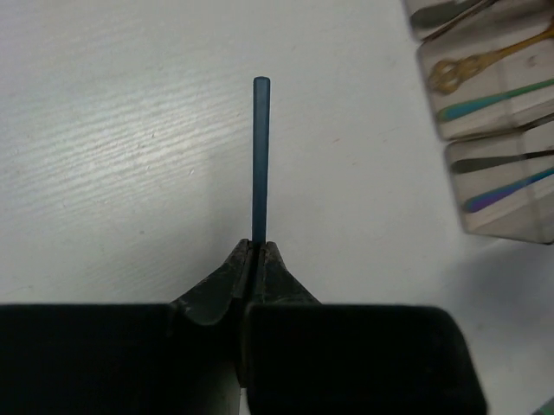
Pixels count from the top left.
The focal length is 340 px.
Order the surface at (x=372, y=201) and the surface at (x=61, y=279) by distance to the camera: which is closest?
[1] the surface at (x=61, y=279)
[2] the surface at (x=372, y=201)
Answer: 1
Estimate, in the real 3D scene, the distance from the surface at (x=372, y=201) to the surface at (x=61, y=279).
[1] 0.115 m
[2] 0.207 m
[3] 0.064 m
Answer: 2
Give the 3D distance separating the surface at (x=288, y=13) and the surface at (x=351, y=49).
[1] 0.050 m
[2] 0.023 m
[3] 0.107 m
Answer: 1
